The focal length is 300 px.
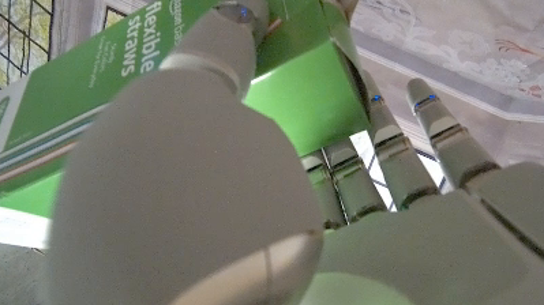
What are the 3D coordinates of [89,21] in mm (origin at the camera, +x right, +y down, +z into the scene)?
(-312, -216, 601)

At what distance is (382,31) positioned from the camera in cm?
41.4

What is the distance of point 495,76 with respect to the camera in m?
0.379

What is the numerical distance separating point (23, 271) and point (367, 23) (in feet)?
4.842

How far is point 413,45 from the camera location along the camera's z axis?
1.325 ft

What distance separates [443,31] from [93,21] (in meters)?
0.590

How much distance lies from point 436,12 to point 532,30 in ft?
0.437

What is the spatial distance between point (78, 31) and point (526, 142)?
772mm

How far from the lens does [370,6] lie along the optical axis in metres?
0.413

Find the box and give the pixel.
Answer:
[89, 57]

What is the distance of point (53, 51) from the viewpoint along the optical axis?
65.6 centimetres

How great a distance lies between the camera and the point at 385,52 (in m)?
0.418

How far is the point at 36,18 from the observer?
654 millimetres

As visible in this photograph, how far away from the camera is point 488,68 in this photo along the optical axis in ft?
1.246

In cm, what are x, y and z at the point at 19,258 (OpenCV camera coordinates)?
(-86.5, 33.9, 128.8)
